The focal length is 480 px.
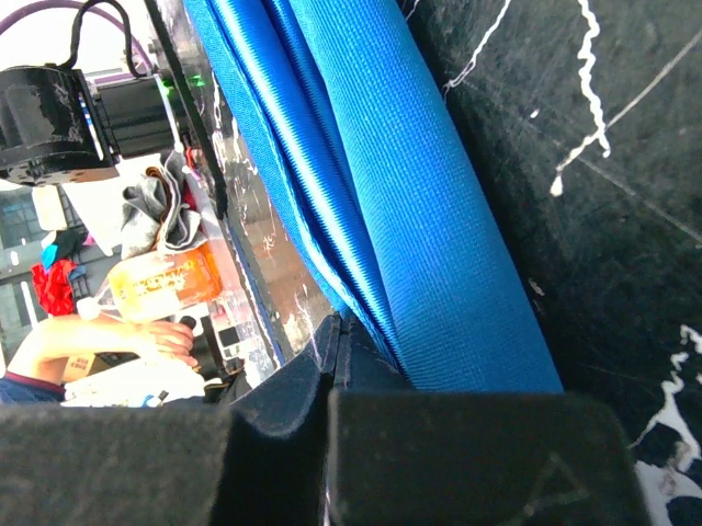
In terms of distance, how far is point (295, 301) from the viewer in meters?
0.243

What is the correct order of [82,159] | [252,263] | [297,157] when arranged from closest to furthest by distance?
[297,157] → [252,263] → [82,159]

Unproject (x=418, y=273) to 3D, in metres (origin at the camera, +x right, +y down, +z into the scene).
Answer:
(0.012, 0.002, 0.083)

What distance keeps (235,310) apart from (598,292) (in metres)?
0.640

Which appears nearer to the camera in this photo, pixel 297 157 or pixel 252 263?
pixel 297 157

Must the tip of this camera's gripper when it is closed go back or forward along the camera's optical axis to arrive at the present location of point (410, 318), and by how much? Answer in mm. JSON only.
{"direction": "back", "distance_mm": 63}

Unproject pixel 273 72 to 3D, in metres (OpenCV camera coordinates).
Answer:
(-0.018, -0.043, 0.109)

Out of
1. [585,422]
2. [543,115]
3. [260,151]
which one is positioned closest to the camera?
[585,422]

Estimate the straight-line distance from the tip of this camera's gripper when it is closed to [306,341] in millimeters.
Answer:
106

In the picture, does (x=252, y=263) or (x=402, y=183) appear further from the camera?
(x=252, y=263)

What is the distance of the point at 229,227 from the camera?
0.407m

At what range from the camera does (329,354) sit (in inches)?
4.16

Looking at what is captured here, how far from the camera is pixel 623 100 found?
0.052 meters

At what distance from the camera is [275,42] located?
11.0 cm

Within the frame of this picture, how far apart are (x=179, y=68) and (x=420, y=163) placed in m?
0.376

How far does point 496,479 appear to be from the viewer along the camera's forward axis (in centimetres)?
3.0

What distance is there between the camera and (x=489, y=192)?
7.9 cm

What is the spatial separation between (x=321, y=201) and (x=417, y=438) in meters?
0.081

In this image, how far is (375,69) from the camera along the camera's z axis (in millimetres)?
83

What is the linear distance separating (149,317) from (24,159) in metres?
0.426

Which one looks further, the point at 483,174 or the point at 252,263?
the point at 252,263

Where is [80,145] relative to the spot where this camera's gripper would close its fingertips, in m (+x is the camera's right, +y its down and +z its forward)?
(-0.199, -0.107, 0.211)

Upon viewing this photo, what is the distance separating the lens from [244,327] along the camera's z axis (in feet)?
2.032

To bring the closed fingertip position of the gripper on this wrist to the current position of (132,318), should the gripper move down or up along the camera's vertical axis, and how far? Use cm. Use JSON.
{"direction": "down", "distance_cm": 6.4}

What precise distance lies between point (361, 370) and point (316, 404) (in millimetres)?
19

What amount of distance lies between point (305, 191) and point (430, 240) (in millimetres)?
42

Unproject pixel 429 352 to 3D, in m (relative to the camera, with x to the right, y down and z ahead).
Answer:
(0.014, 0.016, 0.085)
